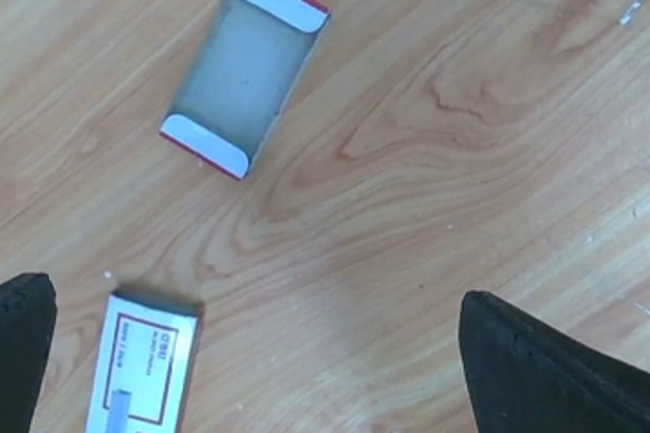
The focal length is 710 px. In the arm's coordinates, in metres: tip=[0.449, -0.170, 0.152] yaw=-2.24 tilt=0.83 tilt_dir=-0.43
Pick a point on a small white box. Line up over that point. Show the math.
Small white box: pixel (149, 334)
Going straight down, the gripper lands at: (341, 236)
Error right in the image ≈ -0.073 m
Error up in the image ≈ -0.043 m
Image right, in the arm's axes = (cos(yaw), sin(yaw)) = (cos(-2.24), sin(-2.24)) = (-0.620, -0.784)
Image up, in the arm's axes = (-sin(yaw), cos(yaw)) = (0.784, -0.620)
Move = error right · image right + error up · image up = -0.073 · (-0.620, -0.784) + (-0.043) · (0.784, -0.620) = (0.012, 0.084) m
Goal = tip + move = (0.449, -0.170) + (0.012, 0.084) = (0.461, -0.086) m
Length of the move = √(0.012² + 0.084²) = 0.085 m
Lined up before moving (within 0.02 m)? 0.085 ≥ 0.02, so no
